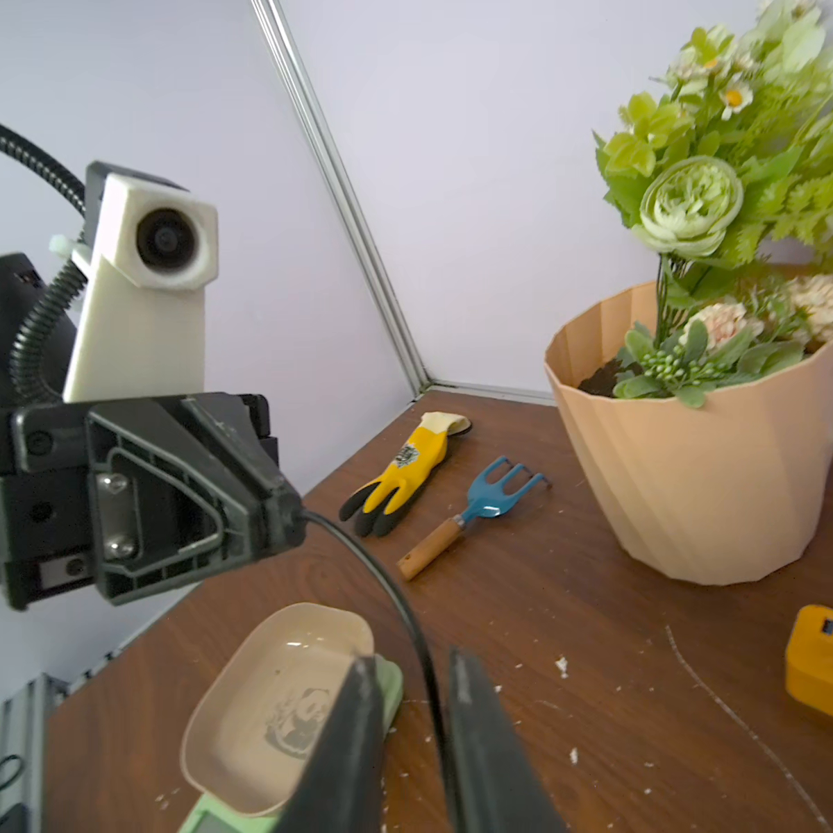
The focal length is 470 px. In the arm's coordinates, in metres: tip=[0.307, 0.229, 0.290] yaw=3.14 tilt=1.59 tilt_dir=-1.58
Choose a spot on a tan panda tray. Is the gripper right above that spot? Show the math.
Tan panda tray: at (280, 705)
Where the gripper would land: below the picture
Error right in the picture: about -0.210 m
Error up in the picture: about 0.202 m
Picture right, in the arm's axes = (cos(yaw), sin(yaw)) = (cos(3.14), sin(3.14)) = (-1.000, 0.002)
Picture up, in the arm's axes = (-sin(yaw), cos(yaw)) = (-0.002, -1.000)
Move = error right * picture right + error up * picture up = -0.210 * (-1.000, 0.002) + 0.202 * (-0.002, -1.000) = (0.210, -0.202) m
Target = tip + move = (0.307, 0.229) + (0.210, -0.202) = (0.517, 0.027) m
Length of the move = sqrt(0.210^2 + (-0.202)^2) = 0.291 m
Lined up (within 0.02 m)? 0.291 >= 0.02, so no
